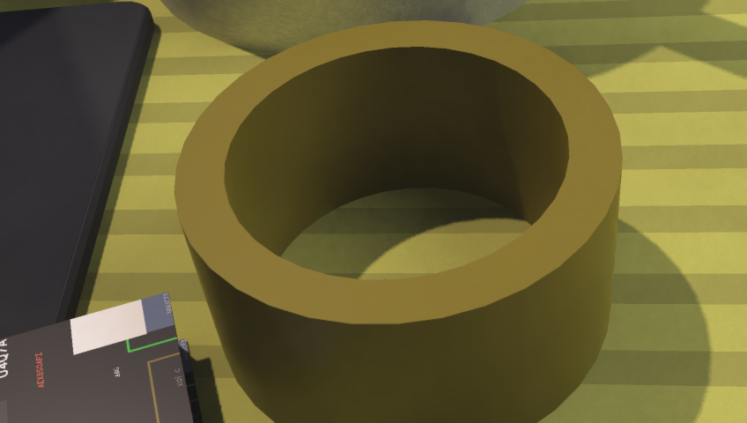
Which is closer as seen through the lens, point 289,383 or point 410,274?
point 289,383

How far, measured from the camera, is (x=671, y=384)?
0.777 feet

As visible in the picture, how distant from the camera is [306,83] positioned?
0.257 meters

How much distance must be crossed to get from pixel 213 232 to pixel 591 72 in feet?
0.488

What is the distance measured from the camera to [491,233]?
27.6 centimetres

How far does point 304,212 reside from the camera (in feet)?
0.922

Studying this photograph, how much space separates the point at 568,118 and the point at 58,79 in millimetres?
176

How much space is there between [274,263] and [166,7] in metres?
0.187

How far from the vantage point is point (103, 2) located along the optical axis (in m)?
0.378

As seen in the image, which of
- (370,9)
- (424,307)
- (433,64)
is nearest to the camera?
(424,307)

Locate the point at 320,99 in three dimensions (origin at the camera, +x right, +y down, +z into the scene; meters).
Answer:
(-0.013, -0.028, 0.263)

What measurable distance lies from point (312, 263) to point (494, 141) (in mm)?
57

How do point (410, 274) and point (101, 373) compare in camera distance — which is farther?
point (410, 274)

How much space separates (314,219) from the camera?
28.5 centimetres

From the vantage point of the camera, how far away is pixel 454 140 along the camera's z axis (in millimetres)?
276

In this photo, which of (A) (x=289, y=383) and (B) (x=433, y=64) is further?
(B) (x=433, y=64)

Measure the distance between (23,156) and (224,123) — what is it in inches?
3.65

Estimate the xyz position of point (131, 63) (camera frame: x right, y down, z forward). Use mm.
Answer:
(-77, -47, 335)

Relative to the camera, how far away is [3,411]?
228 millimetres

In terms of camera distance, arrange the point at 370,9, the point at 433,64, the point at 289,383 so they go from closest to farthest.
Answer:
the point at 289,383, the point at 433,64, the point at 370,9

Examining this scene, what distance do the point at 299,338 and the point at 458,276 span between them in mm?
34

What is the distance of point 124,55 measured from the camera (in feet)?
1.108

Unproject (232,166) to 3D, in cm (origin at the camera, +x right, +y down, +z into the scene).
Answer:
(-3.2, -1.0, 24.1)
